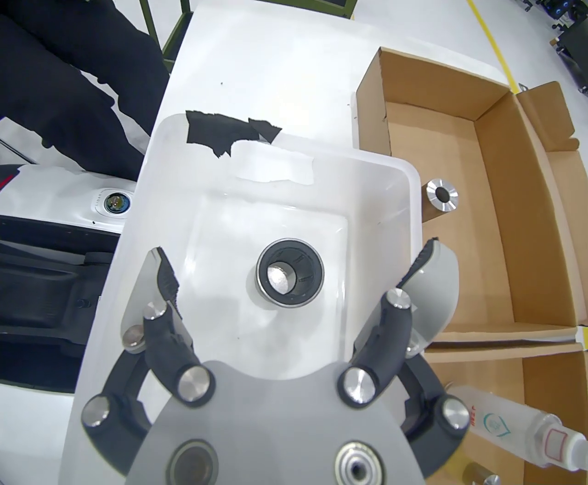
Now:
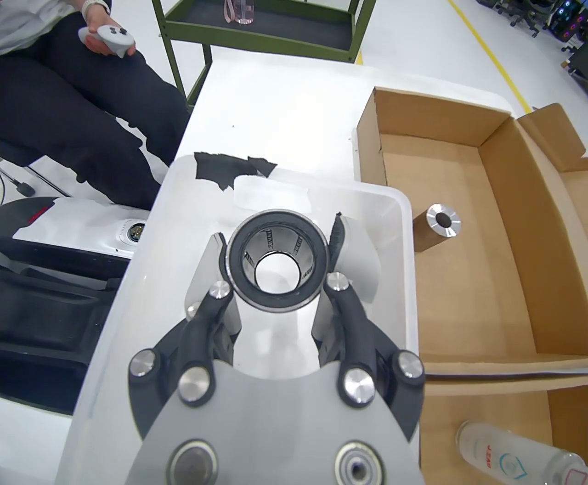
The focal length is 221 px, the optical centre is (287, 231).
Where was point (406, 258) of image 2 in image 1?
[413, 233]
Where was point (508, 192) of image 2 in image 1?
[500, 169]
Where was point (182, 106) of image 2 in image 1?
[159, 60]
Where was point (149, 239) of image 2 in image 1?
[139, 212]
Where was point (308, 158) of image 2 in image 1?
[305, 124]
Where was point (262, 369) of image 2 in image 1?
[261, 342]
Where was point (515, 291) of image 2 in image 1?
[499, 265]
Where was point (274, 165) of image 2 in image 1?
[279, 129]
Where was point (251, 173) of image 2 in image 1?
[252, 138]
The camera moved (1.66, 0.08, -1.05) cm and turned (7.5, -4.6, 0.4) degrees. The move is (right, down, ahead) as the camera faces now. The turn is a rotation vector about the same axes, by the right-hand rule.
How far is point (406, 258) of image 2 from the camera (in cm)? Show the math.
Match in image 1: (413, 233)
Lens distortion: small
With the camera's turn undone = (413, 233) rotated by (-7.5, 4.6, -0.4) degrees = (439, 262)
Shift in x = 439 - 406 = 33 px
Pixels from centre = 439 - 287 = 152 px
Depth = (focal length × move right - pixels from centre × move ahead) / shift = (221 × 1.66 - 152 × (-1.05)) / 33 = (366.86 - (-159.6)) / 33 = 526.46 / 33 = 16.0 cm
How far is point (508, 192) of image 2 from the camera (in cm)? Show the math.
Match in image 1: (500, 169)
Lens distortion: too large to triangulate
Depth by eye ≈ 27.8 cm
